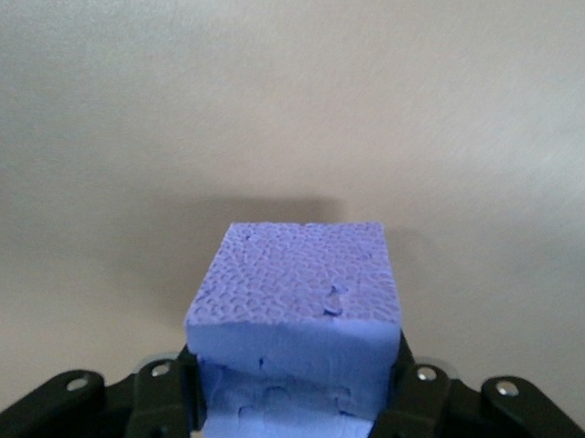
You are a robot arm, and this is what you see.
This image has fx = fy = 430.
the purple block at (295, 304) depth (inches):
4.6
required jaw opening for the purple block at (295, 304) (inches):
2.3
